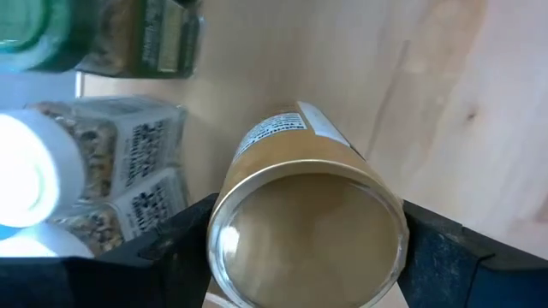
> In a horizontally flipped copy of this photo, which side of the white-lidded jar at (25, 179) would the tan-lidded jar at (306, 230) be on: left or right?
left
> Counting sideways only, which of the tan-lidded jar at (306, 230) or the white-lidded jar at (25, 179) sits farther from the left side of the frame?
the tan-lidded jar
